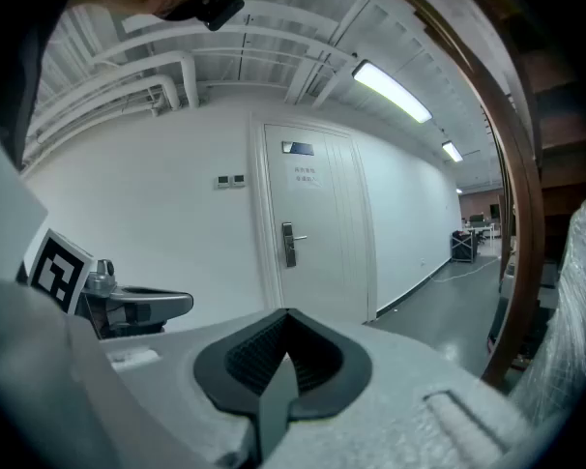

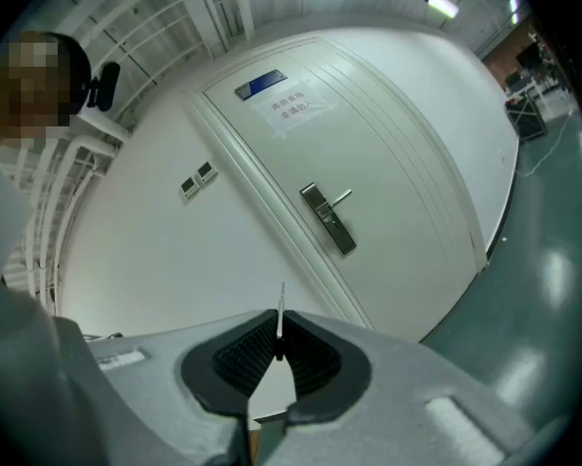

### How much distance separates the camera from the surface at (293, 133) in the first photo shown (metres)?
1.106 m

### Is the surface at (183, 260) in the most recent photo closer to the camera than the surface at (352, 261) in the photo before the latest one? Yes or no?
yes

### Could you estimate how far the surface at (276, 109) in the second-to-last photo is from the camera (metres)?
1.050 m

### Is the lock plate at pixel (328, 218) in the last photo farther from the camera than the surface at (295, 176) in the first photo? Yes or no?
no

